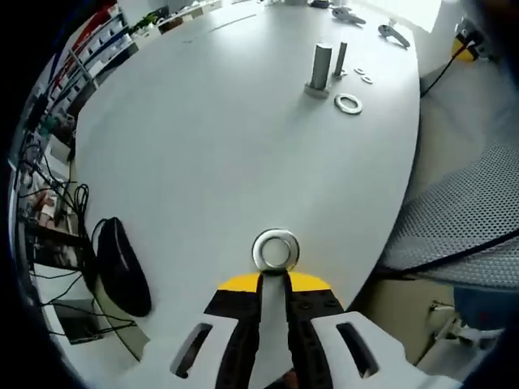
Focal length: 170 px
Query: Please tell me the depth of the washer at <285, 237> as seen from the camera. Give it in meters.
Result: 0.135 m
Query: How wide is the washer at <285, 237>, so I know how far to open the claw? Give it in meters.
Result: 0.037 m
